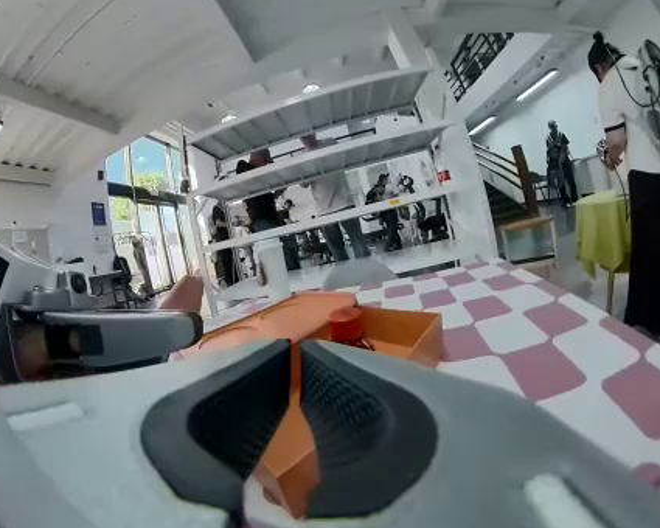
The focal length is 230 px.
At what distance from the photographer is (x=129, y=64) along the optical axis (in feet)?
3.84

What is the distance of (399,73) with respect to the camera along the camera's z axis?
1.25 m

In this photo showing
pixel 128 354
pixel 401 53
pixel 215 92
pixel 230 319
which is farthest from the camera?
pixel 215 92

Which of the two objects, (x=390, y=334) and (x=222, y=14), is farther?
(x=222, y=14)

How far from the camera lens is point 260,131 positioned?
1616 millimetres

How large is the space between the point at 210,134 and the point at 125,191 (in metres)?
4.32

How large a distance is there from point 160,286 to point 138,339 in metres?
5.99

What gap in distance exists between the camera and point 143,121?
6.066 feet

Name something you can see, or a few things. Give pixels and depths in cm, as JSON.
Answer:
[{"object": "cap", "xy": [343, 325], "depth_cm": 20.4}]

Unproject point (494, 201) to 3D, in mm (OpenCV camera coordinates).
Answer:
(3373, -1154, 4231)

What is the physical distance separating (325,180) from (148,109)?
2.22m

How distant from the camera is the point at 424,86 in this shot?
1.50 m

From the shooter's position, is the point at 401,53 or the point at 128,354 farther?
the point at 401,53

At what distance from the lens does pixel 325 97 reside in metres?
1.37

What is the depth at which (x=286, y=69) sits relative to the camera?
1.74 meters

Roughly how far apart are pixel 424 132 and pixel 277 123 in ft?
3.59

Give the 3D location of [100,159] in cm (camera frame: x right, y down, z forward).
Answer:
(-305.8, -130.8, 203.7)

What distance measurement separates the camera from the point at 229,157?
194.1 centimetres
